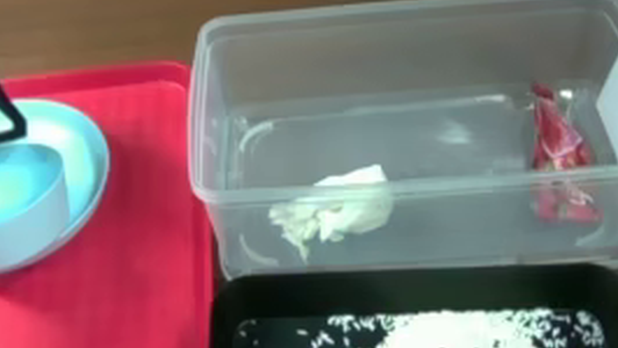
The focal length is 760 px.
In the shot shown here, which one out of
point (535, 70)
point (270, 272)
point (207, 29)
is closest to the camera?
point (270, 272)

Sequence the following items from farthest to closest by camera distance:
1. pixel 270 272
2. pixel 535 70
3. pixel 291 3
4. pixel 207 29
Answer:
pixel 291 3
pixel 535 70
pixel 207 29
pixel 270 272

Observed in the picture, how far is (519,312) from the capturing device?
503 mm

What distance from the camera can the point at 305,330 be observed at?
0.504m

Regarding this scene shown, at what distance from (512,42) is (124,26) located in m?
0.374

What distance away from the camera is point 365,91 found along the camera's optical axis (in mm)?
631

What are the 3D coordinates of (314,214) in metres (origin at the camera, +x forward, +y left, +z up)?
(0.500, -0.003, -0.027)

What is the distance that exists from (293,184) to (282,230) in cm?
8.6

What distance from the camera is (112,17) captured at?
76.3 cm

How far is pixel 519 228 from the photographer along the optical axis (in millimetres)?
520

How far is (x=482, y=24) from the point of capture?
586 millimetres

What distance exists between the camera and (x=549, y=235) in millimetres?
523

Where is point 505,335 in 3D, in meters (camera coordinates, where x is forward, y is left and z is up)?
(0.493, -0.127, -0.106)

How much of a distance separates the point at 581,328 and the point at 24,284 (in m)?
0.392

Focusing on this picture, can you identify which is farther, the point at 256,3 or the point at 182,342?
the point at 256,3

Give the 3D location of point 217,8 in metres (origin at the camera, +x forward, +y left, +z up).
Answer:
(0.762, 0.093, 0.164)

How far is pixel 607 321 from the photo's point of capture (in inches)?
19.14

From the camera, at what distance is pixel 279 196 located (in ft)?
1.574

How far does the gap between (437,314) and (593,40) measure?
0.244 metres

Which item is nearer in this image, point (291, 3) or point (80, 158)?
point (80, 158)

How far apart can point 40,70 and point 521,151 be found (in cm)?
44.4

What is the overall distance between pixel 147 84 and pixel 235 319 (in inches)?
10.73
